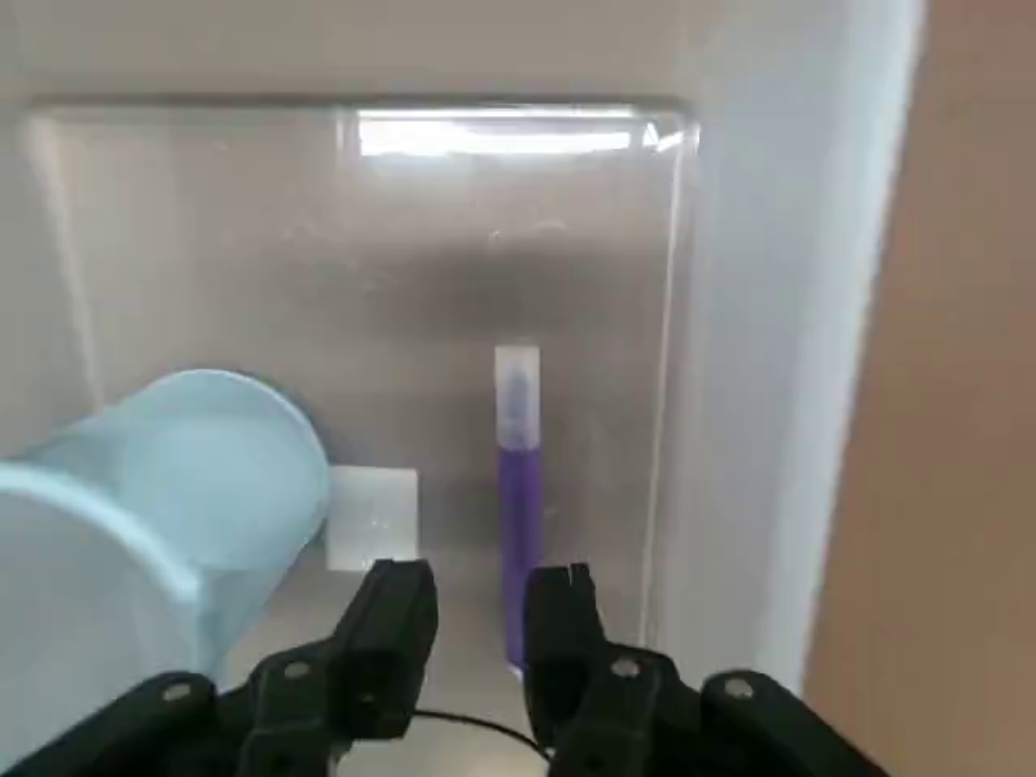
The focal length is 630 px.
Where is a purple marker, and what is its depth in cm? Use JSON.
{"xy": [515, 360], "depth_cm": 22.7}
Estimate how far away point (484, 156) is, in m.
0.207
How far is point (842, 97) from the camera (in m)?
0.203
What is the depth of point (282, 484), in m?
0.203
